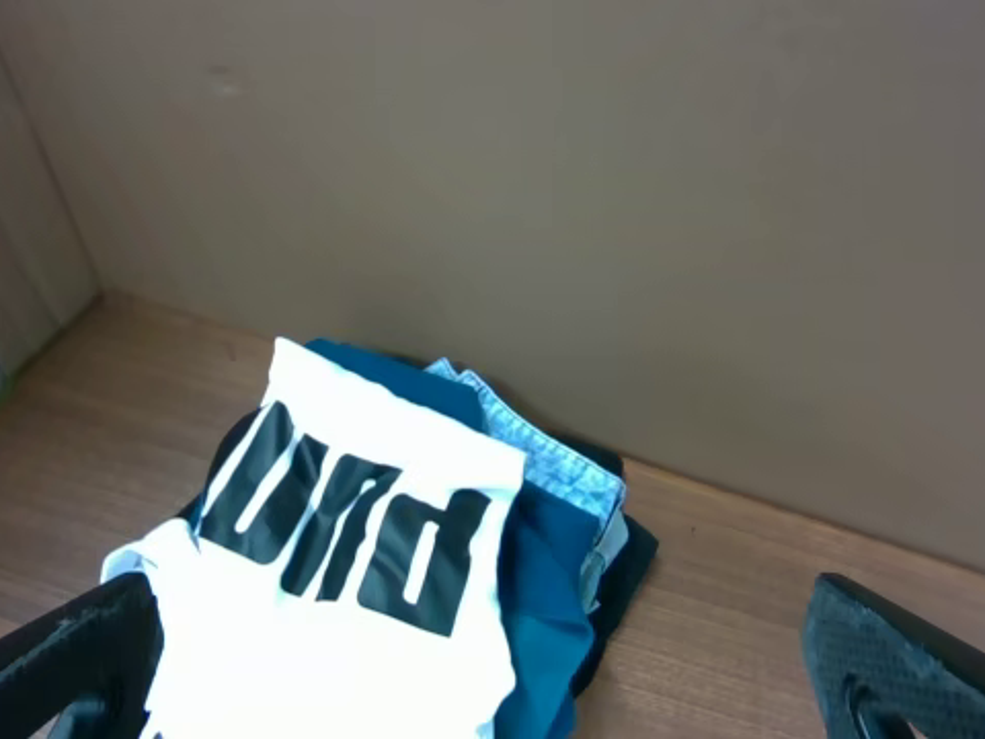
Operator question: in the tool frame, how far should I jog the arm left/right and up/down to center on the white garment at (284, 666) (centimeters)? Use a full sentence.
It's 9.5 centimeters to the left and 19.1 centimeters down in the gripper's frame.
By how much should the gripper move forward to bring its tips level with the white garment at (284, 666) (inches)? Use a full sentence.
The approach depth from the fingertips to the white garment at (284, 666) is about 5.9 inches.
